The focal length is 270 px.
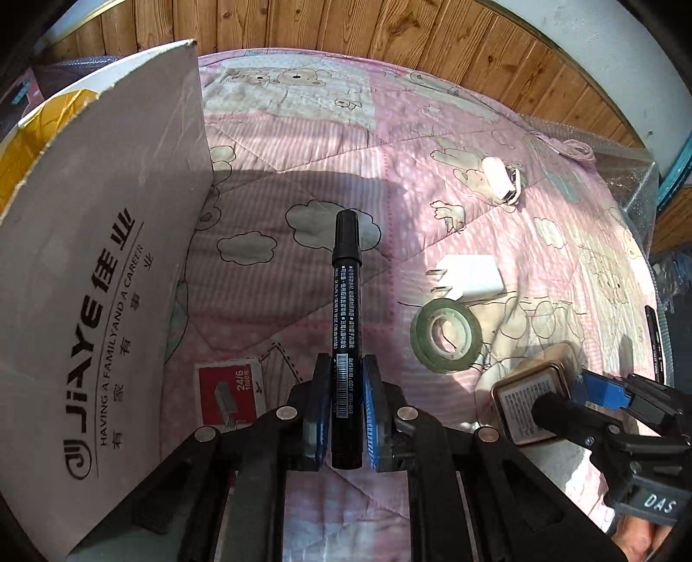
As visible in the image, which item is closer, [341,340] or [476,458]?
[476,458]

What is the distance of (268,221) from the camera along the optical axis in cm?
17.7

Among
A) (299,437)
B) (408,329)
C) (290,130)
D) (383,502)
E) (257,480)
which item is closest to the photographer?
(257,480)

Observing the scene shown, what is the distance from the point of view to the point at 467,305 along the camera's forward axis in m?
0.18

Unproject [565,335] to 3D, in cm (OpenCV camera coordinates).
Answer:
(21.0, 4.1, 18.7)

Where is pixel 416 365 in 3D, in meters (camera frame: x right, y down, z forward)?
(0.043, 0.044, 0.154)

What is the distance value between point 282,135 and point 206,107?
5.06 inches

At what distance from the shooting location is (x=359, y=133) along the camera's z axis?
241mm

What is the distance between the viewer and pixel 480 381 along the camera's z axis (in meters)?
0.15

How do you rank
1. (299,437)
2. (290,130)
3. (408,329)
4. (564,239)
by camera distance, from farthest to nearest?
(564,239) > (290,130) > (408,329) > (299,437)

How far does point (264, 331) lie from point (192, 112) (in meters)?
0.14

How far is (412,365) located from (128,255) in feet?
0.53

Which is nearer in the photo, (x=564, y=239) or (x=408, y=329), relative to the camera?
(x=408, y=329)

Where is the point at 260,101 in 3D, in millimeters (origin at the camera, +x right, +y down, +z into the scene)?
(-103, -229, 245)

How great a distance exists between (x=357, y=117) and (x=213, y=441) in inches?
12.44

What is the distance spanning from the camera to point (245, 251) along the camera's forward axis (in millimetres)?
165

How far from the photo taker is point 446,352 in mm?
159

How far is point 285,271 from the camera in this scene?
0.16 m

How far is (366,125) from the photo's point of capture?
0.25 metres

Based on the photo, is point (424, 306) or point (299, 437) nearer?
point (299, 437)

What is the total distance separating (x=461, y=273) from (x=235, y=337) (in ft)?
0.49

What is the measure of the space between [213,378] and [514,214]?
30.7 centimetres

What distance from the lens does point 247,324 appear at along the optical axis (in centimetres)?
14.6
